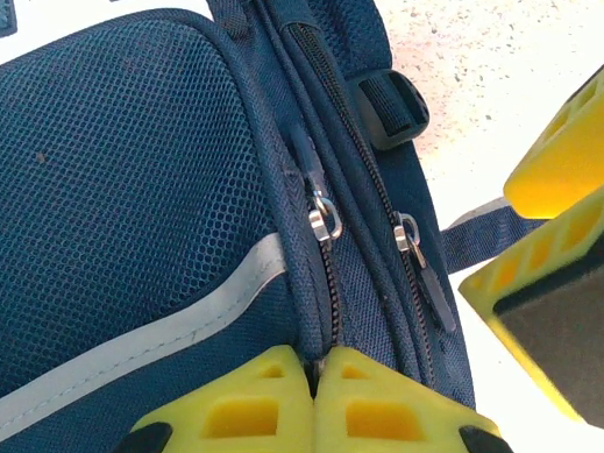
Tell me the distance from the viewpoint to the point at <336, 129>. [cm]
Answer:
About 13.7 centimeters from the camera.
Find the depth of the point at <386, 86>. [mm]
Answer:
188 millimeters from the camera.
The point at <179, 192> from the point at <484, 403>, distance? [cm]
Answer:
Somewhere around 18.8 centimeters.
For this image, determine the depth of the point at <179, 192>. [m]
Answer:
Around 0.127 meters.
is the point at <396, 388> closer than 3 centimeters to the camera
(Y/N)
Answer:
N.
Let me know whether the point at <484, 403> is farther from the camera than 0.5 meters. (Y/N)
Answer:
N.
